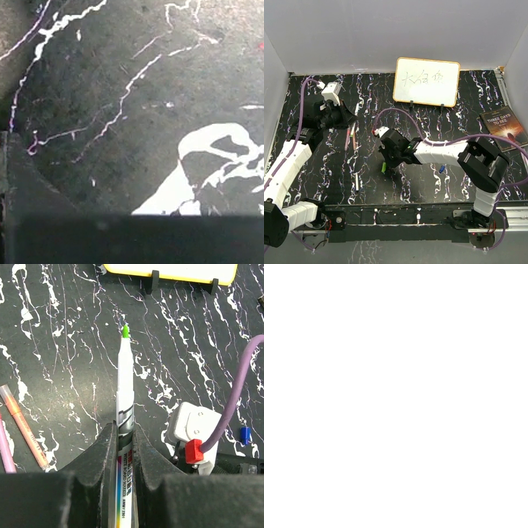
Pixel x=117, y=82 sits 0.148 metres from the camera.
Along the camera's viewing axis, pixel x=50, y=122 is 0.151 metres out.
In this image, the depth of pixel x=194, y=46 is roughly 0.145 metres.
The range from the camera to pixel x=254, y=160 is 0.159 metres.
